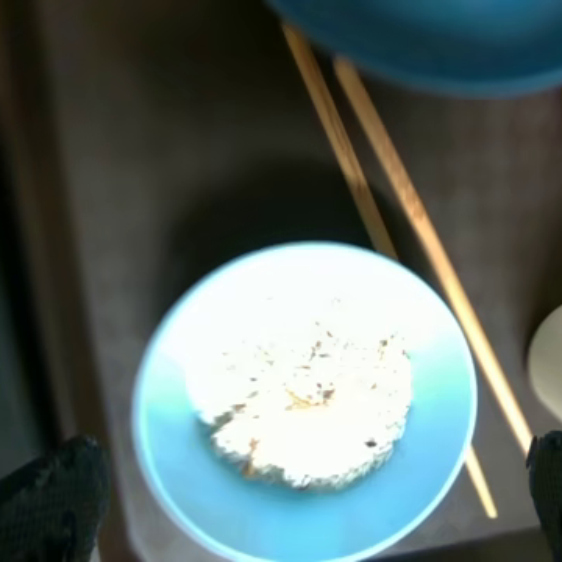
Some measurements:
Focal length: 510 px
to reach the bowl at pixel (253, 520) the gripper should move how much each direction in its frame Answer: left: 2.3 cm, down: 9.8 cm, forward: 6.5 cm
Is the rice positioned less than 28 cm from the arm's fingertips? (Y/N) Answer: Y
